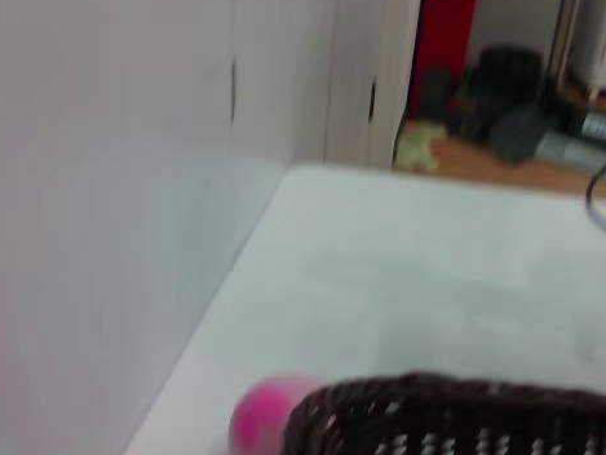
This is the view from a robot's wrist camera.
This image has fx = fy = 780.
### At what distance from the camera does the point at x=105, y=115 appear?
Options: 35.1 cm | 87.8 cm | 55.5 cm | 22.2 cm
35.1 cm

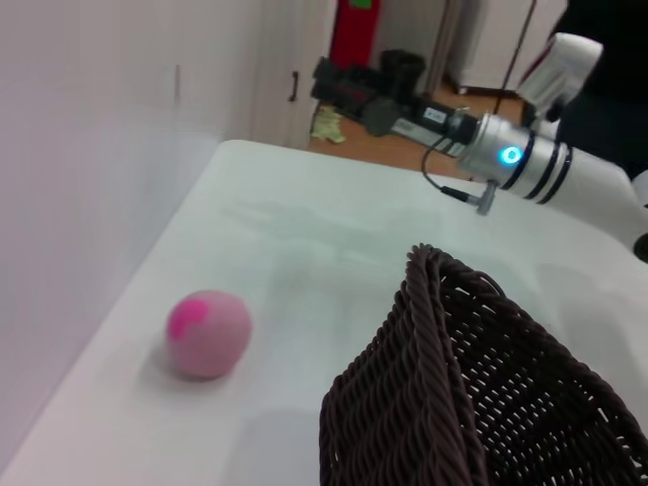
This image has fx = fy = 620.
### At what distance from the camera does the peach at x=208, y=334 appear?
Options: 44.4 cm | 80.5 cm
44.4 cm

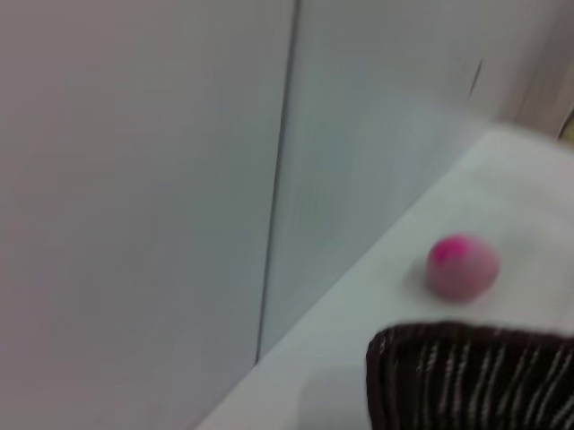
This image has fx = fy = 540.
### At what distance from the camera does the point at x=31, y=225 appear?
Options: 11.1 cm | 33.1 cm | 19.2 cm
19.2 cm

